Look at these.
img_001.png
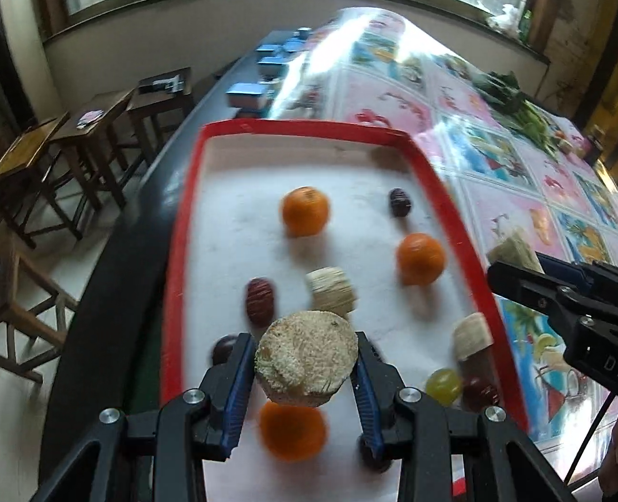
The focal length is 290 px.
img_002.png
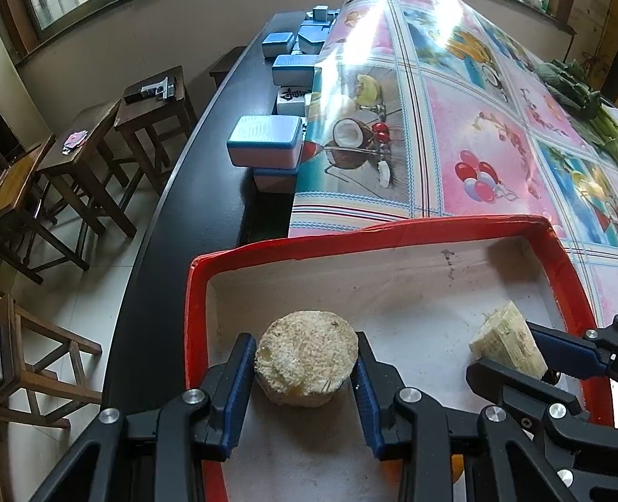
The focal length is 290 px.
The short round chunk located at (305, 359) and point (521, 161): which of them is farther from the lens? point (521, 161)
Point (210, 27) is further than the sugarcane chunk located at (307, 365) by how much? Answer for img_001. around 91.7 cm
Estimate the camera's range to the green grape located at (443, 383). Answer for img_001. around 14.7 cm
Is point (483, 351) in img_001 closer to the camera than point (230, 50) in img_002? yep
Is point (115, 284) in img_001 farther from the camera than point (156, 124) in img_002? nope
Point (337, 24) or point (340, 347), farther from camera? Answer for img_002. point (337, 24)
